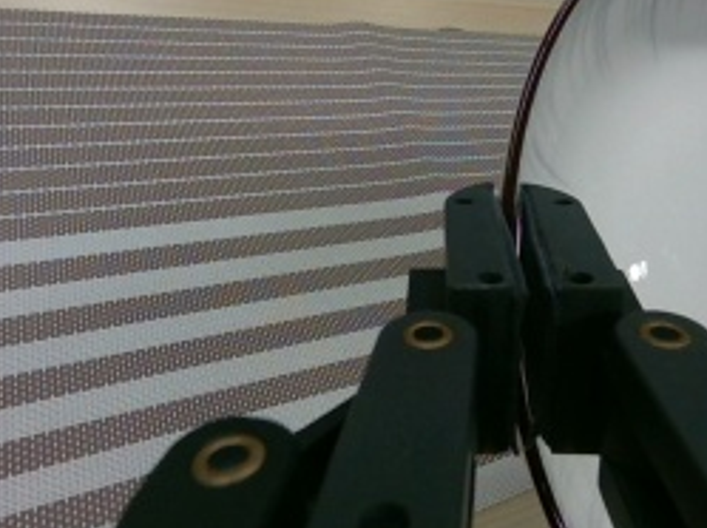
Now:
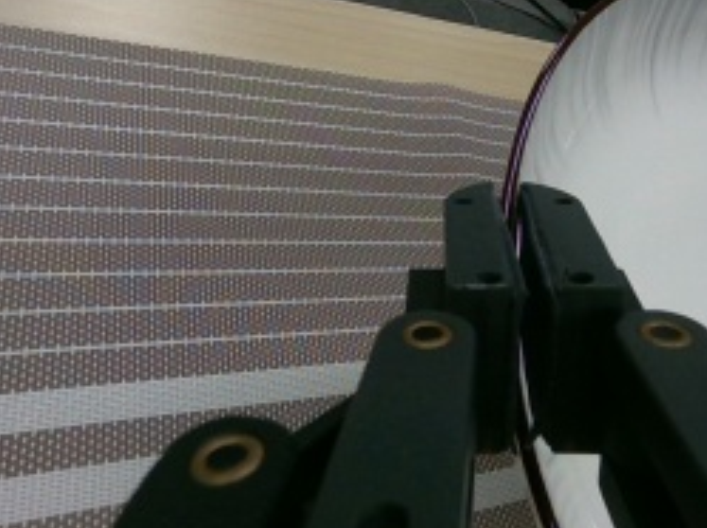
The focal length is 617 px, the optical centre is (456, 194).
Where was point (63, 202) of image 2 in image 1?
[68, 123]
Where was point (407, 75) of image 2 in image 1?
[328, 19]
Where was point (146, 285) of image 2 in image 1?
[139, 171]
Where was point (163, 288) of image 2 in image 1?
[152, 172]
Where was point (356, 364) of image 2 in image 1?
[306, 213]
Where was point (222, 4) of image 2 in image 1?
out of view
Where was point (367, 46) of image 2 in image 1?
[292, 1]
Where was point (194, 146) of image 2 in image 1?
[161, 80]
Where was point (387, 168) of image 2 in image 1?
[318, 86]
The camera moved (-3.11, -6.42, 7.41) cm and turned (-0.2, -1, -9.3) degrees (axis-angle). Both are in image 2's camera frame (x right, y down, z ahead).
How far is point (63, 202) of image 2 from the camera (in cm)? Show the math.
In image 1: (68, 123)
Lens distortion: small
Without the rotation = (68, 123) rotated by (0.2, 1, 9.3) degrees = (99, 61)
Parallax in y = 61 - 202 = -141 px
Pixels from centre = 61 - 194 = -133 px
Depth = (focal length * move down - pixels from centre * move ahead) / parallax = (617 * (-6.42) - (-133) * 7.41) / (-141) = (-3961.14 - (-985.53)) / (-141) = -2975.61 / (-141) = 21.1 cm
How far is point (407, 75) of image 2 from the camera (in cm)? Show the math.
In image 1: (328, 19)
Lens distortion: small
Without the rotation = (328, 19) rotated by (0.2, 1, 9.3) degrees = (369, 0)
Parallax in y = 0 - 75 = -75 px
Pixels from centre = 0 - 194 = -194 px
Depth = (focal length * move down - pixels from centre * move ahead) / parallax = (617 * (-6.42) - (-194) * 7.41) / (-75) = (-3961.14 - (-1437.54)) / (-75) = -2523.6 / (-75) = 33.6 cm
